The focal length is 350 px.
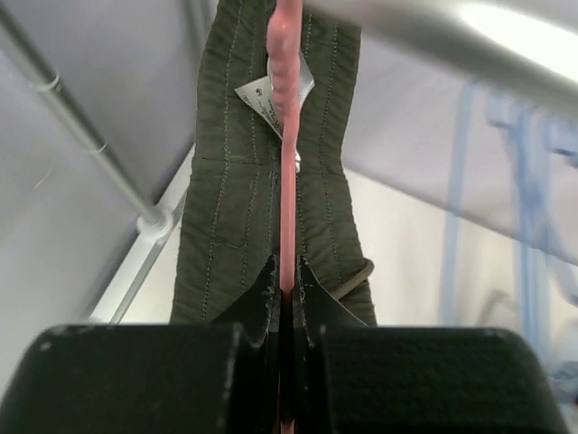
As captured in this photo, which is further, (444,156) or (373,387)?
(444,156)

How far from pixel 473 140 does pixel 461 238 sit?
0.660ft

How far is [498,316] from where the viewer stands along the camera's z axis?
55.2cm

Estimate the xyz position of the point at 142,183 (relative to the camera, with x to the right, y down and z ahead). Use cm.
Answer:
(-22.3, -5.2, 52.4)

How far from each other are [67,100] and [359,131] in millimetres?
390

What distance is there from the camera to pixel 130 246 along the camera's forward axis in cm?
56.8

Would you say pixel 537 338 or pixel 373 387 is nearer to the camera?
pixel 373 387

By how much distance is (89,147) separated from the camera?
1.133ft

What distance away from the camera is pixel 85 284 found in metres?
0.486

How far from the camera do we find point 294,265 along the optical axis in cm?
12.5

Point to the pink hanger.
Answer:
(287, 163)

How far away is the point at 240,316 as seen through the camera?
8.4 centimetres

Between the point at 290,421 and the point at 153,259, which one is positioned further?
the point at 153,259

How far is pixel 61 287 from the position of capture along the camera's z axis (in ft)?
1.430

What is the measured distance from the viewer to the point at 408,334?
0.034 metres

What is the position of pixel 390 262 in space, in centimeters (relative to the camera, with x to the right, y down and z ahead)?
(16.1, 7.3, 58.1)

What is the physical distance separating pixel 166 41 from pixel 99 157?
0.183m

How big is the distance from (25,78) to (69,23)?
6.5cm
